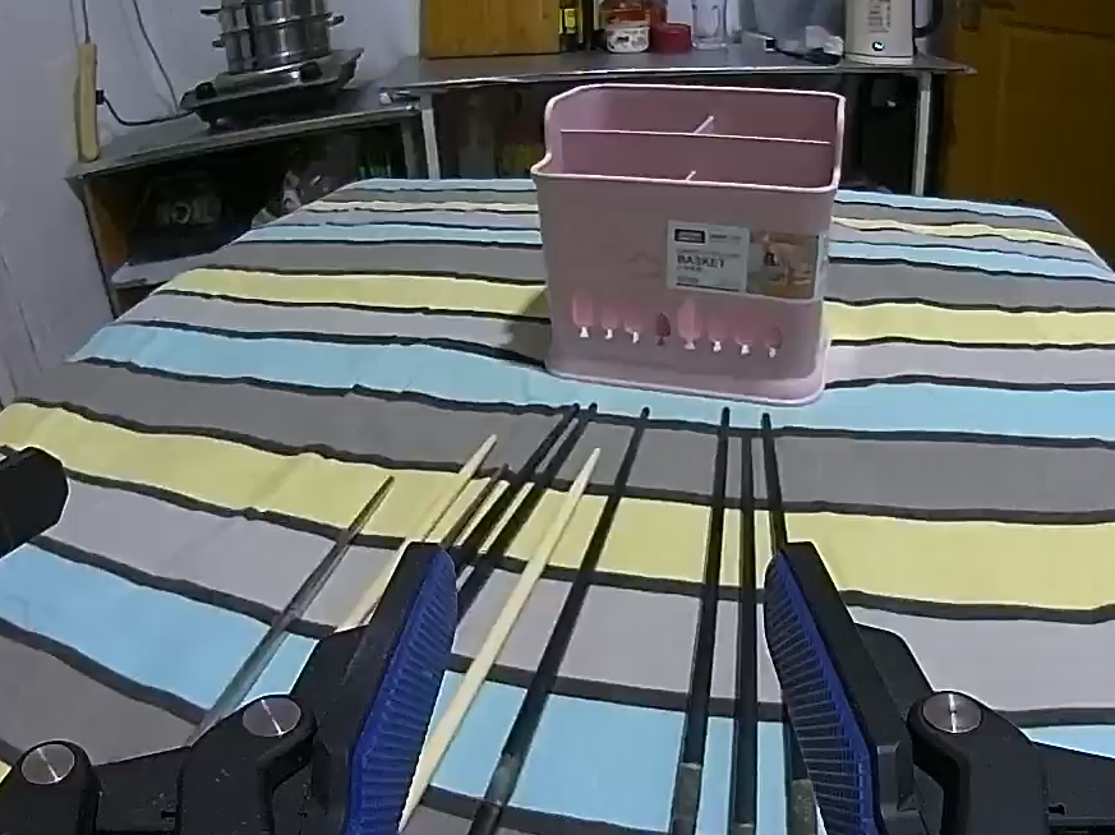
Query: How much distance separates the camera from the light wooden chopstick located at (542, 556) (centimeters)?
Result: 29.5 cm.
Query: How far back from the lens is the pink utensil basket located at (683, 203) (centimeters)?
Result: 35.2 cm.
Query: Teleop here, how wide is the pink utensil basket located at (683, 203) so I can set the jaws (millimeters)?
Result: 138 mm.
